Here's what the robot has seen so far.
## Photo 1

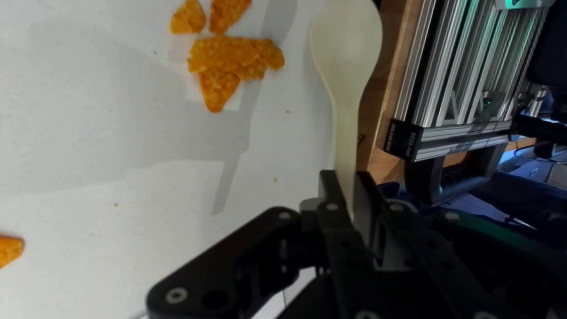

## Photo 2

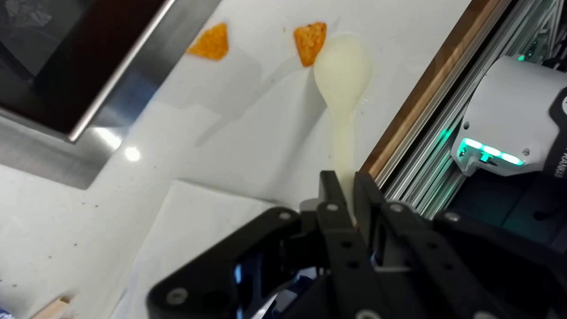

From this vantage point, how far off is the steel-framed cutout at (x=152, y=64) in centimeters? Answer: approximately 14.0 centimetres
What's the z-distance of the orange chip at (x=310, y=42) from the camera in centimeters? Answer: approximately 19.7 centimetres
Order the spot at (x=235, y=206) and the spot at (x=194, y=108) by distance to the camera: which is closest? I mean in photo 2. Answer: the spot at (x=194, y=108)
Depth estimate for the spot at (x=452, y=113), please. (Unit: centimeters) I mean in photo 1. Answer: approximately 36.8 centimetres
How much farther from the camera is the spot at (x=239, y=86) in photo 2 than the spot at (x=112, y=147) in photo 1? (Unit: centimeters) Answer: 3.1 centimetres
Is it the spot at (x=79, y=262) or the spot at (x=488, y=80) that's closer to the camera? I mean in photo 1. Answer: the spot at (x=79, y=262)
